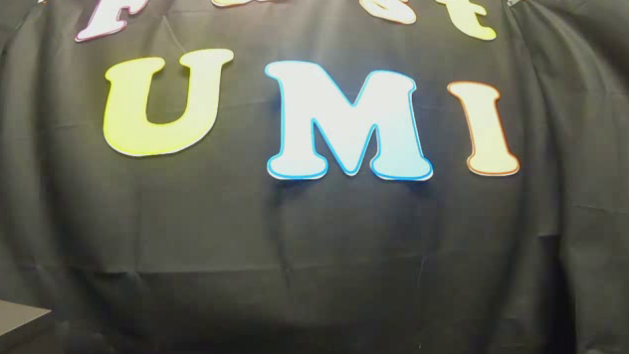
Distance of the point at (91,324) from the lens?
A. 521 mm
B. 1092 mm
A
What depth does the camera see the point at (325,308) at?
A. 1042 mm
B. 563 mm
B
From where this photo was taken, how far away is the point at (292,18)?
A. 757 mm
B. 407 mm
A
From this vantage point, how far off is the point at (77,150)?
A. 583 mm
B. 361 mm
A
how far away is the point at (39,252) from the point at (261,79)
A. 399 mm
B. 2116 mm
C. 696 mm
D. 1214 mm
C
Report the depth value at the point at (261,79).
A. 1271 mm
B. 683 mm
B
